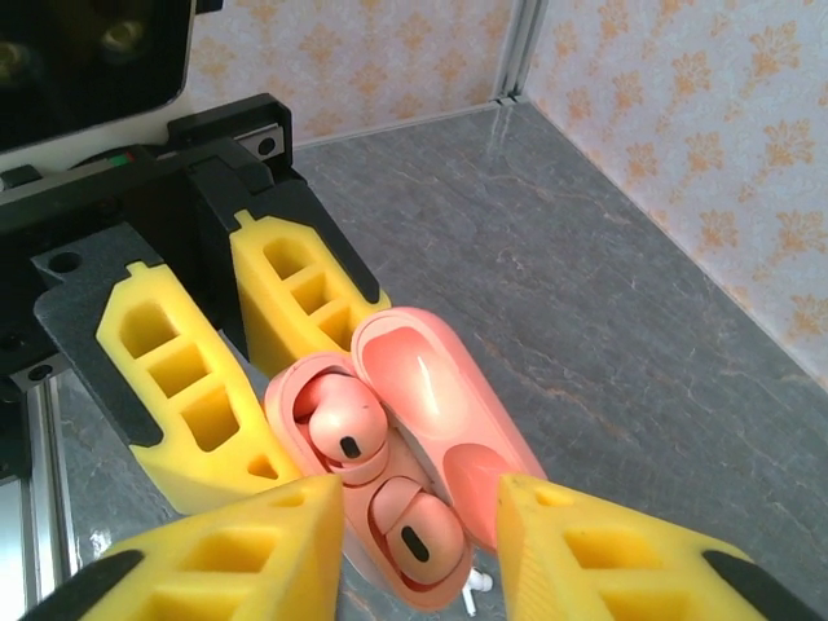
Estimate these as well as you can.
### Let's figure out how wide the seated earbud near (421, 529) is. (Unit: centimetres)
1.5

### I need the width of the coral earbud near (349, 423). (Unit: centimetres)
1.5

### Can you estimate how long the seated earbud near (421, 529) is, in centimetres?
2.1

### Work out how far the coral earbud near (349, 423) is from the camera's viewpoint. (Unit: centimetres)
9.6

